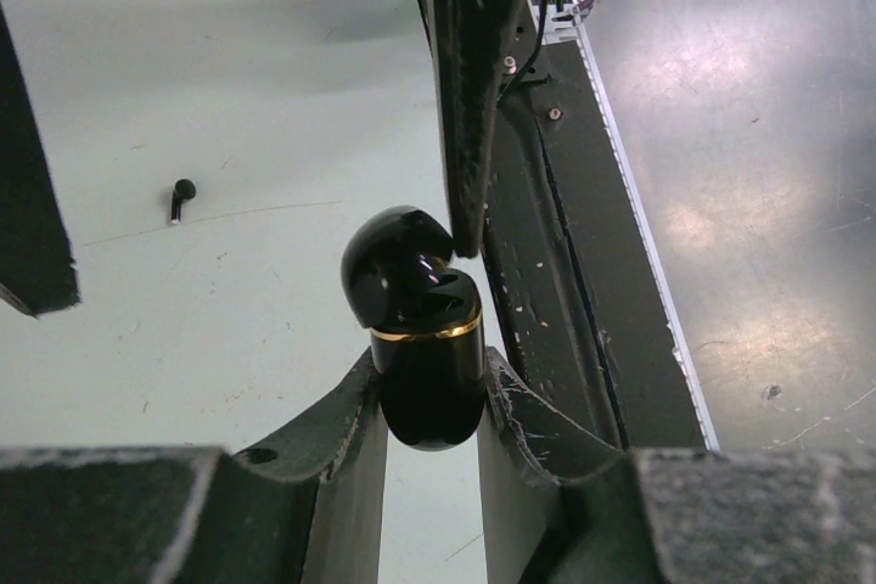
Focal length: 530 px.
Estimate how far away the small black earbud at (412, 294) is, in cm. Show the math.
Physical size ≈ 4.9 cm
Endpoints: (386, 212), (459, 443)
Apparent size = √((459 - 386)² + (443 - 212)²) = 242 px
Depth = focal length · physical size / apparent size = 530 · 4.9 / 242 = 10.7 cm
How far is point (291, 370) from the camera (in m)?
0.353
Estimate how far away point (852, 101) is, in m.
0.477
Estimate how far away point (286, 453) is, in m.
0.077
